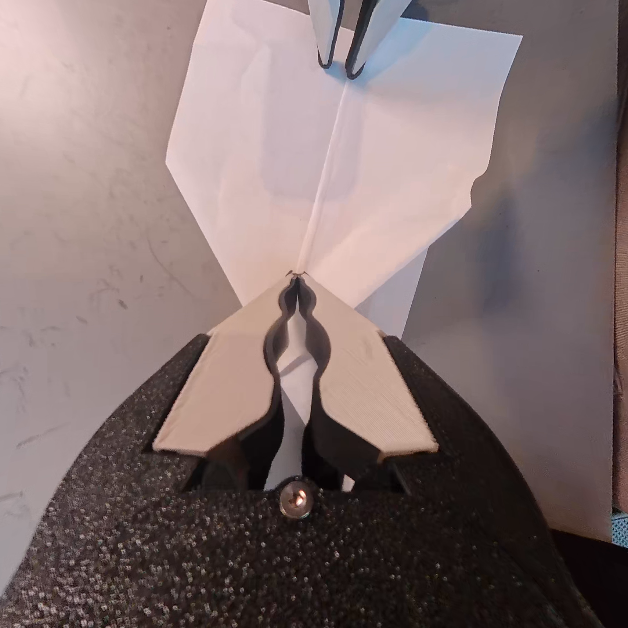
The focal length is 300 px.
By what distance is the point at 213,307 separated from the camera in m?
0.150

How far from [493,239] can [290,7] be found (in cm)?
15.5

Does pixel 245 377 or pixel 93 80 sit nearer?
pixel 245 377

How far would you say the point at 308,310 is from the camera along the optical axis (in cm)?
11.9

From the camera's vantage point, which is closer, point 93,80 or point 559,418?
point 93,80

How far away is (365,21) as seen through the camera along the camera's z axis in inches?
4.87

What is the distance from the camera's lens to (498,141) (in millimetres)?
158

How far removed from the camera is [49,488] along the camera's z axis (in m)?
0.148

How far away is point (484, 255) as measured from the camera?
0.162 meters

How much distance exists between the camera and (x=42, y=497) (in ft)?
0.484

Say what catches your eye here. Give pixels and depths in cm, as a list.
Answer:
- white folded paper [273, 158]: 14.8 cm
- grey table [64, 151]: 13.8 cm

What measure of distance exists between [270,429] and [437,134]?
0.540 feet

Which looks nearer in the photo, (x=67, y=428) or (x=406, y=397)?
(x=406, y=397)

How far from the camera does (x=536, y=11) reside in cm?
15.5

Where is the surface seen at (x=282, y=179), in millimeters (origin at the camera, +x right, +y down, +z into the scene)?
(-17, -69, 149)

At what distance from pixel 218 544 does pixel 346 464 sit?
35 mm

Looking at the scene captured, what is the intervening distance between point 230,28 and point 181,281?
12.6 centimetres

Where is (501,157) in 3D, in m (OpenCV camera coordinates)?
(0.097, -0.082, 0.159)
